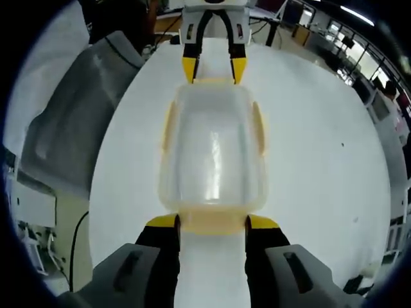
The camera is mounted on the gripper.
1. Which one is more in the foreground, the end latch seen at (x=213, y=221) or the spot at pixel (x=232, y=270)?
The end latch seen at (x=213, y=221), I think.
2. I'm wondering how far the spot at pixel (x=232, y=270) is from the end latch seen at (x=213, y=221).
Looks like 11.7 cm.
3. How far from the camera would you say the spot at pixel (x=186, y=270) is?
Maybe 14.4 cm.
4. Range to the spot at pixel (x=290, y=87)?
Roughly 29.5 cm from the viewpoint.
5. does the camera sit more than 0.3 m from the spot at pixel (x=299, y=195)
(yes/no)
no
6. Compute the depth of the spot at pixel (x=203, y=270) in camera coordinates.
Roughly 14.5 cm from the viewpoint.
